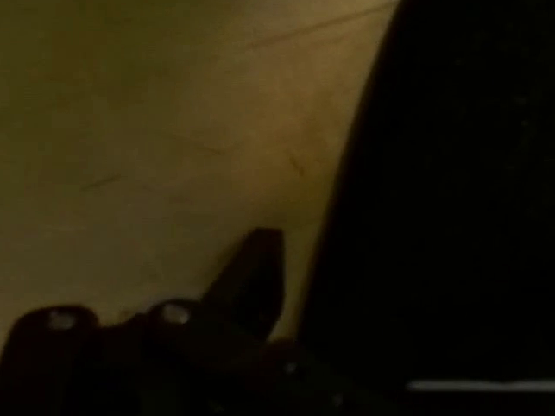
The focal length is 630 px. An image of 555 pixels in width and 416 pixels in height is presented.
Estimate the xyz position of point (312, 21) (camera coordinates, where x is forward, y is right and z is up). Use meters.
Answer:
(0.124, 0.007, 0.037)

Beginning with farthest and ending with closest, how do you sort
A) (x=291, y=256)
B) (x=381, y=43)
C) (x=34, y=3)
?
1. (x=291, y=256)
2. (x=381, y=43)
3. (x=34, y=3)

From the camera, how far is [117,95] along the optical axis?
12.2cm

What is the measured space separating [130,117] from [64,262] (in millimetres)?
36

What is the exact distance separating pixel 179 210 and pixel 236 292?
0.023 m

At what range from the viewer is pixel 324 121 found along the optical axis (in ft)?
0.448

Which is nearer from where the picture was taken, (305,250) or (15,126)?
(15,126)

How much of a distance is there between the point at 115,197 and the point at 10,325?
38 mm

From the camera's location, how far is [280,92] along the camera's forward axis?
130mm

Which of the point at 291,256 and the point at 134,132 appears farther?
the point at 291,256

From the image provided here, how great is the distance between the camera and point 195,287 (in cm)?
15.0

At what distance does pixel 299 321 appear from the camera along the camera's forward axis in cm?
16.4

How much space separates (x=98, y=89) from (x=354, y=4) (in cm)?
5.3

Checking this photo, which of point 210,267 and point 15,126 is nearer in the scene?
point 15,126

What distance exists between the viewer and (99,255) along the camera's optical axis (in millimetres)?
138

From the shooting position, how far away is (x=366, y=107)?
13.6cm

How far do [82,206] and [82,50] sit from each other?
3.3 cm

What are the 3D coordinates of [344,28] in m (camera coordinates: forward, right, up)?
(0.127, 0.014, 0.037)

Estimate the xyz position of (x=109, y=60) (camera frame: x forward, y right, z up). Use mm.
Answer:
(118, -31, 27)

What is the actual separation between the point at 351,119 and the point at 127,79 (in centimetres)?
4.8

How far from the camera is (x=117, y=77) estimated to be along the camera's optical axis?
0.120 meters

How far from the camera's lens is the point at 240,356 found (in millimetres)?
97

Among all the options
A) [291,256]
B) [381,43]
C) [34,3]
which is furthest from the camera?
[291,256]
